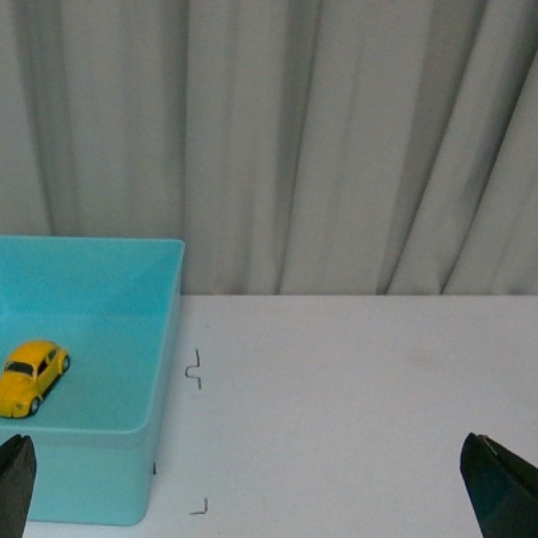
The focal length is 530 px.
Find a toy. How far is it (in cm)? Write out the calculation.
Position in the image: (35, 366)
Endpoints: (0, 414), (52, 342)
Apparent size = sqrt((52 - 0)**2 + (414 - 342)**2) = 89 px
Physical size ~ 8.4 cm
Distance = focal length * physical size / apparent size = 530 * 8.4 / 89 = 50.0 cm
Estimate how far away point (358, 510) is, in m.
0.407
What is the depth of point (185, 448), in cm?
45.8
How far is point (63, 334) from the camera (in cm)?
60.5
